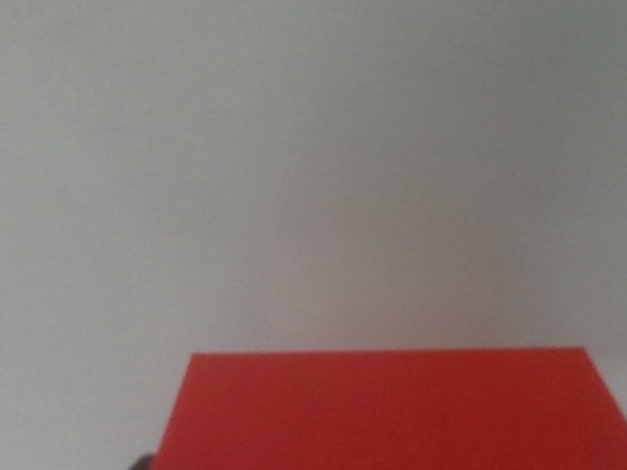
**What distance separates pixel column 95, row 409 from the camera?
a) 4.8 cm b) 28.7 cm c) 8.8 cm d) 15.8 cm**
d) 15.8 cm

**Could you estimate how far pixel column 368, row 97 is from the camera?
a) 9.3 cm b) 5.9 cm c) 14.5 cm**
c) 14.5 cm

**Pixel column 95, row 7 — depth?
a) 9.9 cm b) 14.1 cm**
b) 14.1 cm

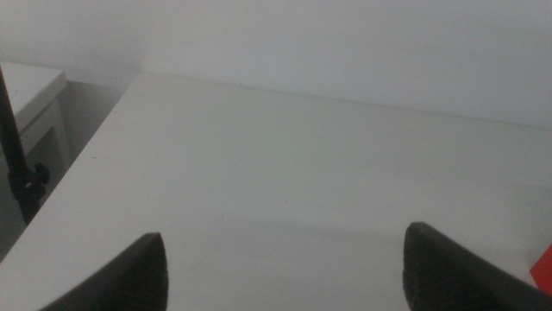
**What distance separates the small white cabinet at column 31, row 91 from the camera?
a) 16.5 cm b) 30.1 cm c) 54.6 cm**
c) 54.6 cm

**Could you estimate how far pixel column 247, row 53 is from the camera?
a) 96.8 cm b) 62.3 cm**
b) 62.3 cm

**Pixel column 46, row 272 — depth?
a) 21.3 cm b) 49.6 cm c) 32.5 cm**
c) 32.5 cm

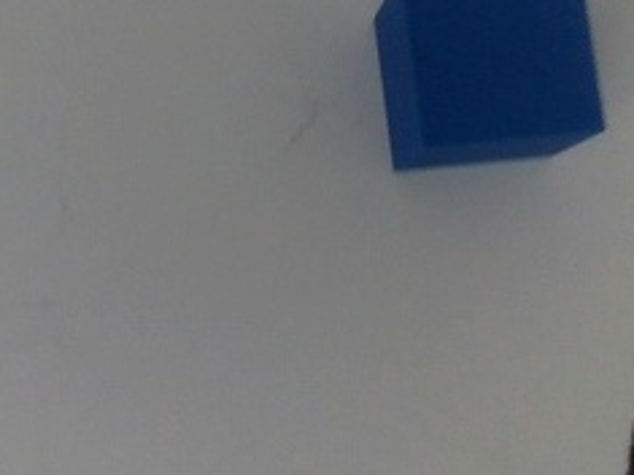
**What distance separates the blue cube at column 489, row 60 from the camera?
a) 152.7 cm b) 70.8 cm c) 32.8 cm**
c) 32.8 cm

**Could you estimate how far pixel column 578, row 214 is from the camera?
a) 20.3 cm b) 136.3 cm c) 72.2 cm d) 38.2 cm**
d) 38.2 cm

**Pixel column 290, row 360 — depth?
a) 22.9 cm b) 14.2 cm c) 37.0 cm**
c) 37.0 cm

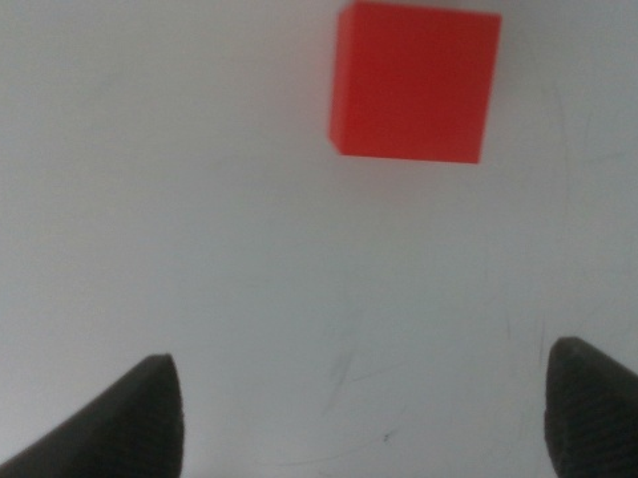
**What distance separates pixel column 443, row 82 from the camera?
a) 20.3 cm b) 34.7 cm**
a) 20.3 cm

**Could you estimate how far the red cube at column 416, row 81 is from the camera?
a) 39.2 cm b) 20.2 cm c) 76.2 cm**
b) 20.2 cm

**Pixel column 271, row 454 — depth?
a) 19.5 cm b) 28.8 cm**
b) 28.8 cm

